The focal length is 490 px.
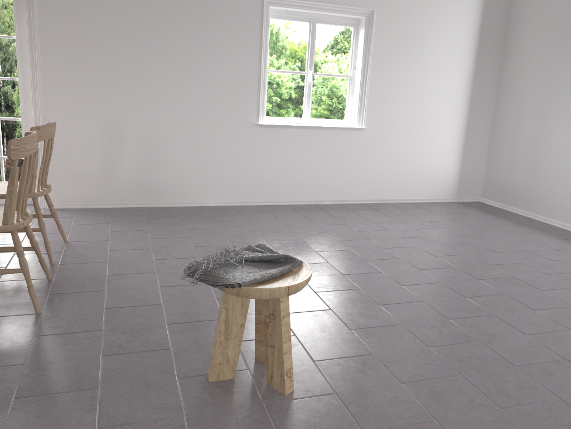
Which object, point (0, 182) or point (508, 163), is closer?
point (0, 182)

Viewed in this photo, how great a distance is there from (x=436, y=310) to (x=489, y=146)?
3818 millimetres

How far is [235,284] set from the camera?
1794 millimetres

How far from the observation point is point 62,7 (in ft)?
14.1

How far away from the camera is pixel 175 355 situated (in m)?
2.23

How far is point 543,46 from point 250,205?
3531 mm

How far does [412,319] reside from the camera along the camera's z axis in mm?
2735

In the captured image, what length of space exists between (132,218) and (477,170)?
4107mm

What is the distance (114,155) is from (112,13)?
1.27 metres

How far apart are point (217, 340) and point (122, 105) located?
130 inches

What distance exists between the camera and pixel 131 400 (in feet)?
6.23

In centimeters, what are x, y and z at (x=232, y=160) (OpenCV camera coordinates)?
(-54, -56, 511)

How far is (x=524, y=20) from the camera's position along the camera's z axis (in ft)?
17.9

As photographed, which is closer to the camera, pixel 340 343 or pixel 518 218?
pixel 340 343

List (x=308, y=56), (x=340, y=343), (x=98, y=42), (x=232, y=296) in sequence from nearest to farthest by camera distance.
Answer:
(x=232, y=296) < (x=340, y=343) < (x=98, y=42) < (x=308, y=56)

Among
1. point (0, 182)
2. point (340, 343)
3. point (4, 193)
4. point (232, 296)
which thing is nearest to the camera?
point (232, 296)

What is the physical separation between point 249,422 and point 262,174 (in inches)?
143

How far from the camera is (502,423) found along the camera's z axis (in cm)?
188

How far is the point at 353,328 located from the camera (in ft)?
8.50

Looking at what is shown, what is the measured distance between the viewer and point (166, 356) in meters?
2.22

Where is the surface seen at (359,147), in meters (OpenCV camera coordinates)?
(0.83, -0.74, 5.52)

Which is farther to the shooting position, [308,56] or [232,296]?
[308,56]

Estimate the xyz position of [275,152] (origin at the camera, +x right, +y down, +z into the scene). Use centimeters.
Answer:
(-10, -65, 523)
